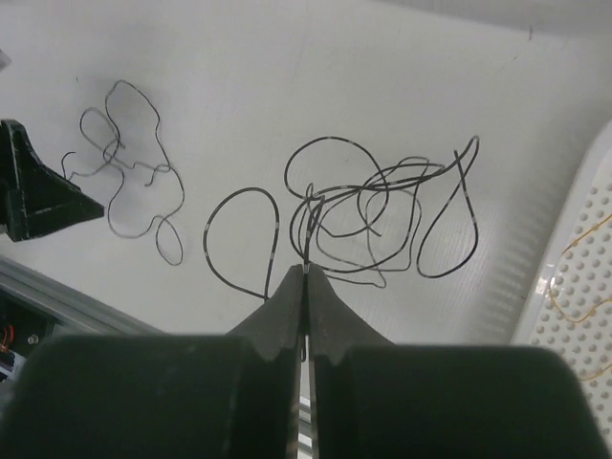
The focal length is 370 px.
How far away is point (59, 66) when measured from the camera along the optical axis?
49.5 cm

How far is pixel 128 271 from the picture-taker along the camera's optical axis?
47.2 centimetres

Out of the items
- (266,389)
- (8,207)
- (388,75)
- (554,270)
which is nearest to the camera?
(266,389)

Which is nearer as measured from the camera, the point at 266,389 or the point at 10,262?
the point at 266,389

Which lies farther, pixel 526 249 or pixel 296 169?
pixel 296 169

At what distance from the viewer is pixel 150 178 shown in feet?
1.51

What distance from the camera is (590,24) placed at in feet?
1.06

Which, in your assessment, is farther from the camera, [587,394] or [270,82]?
[270,82]

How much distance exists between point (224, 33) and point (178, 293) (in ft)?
1.02

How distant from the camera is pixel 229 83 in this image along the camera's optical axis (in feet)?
1.39

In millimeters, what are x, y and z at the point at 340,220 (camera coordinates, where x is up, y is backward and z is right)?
(12, -389, 36)

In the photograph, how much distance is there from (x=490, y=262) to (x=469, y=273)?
0.02m

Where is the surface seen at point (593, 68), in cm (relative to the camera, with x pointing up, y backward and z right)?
(14.4, -32.4, 25.4)

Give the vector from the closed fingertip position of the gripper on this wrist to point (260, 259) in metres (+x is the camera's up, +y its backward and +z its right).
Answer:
(-0.014, -0.268, -0.050)

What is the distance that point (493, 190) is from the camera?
34.6 centimetres

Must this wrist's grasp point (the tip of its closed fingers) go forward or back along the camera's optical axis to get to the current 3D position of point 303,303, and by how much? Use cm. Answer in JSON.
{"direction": "back", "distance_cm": 4.7}

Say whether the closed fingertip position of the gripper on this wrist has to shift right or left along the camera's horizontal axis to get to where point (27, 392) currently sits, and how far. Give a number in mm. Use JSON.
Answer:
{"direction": "left", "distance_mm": 22}

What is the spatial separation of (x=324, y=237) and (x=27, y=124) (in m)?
0.46

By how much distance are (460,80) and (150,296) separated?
16.80 inches

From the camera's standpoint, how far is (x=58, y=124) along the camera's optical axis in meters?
0.50

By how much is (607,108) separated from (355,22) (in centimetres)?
24.8

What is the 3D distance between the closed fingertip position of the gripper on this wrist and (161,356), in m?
0.12

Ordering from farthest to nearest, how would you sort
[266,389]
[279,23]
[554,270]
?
[279,23] > [554,270] > [266,389]

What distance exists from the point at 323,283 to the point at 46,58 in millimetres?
583

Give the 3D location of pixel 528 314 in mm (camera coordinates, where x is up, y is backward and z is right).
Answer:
(-75, -331, 201)

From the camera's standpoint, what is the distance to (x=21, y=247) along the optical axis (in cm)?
52.3

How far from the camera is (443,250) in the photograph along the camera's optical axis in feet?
1.18
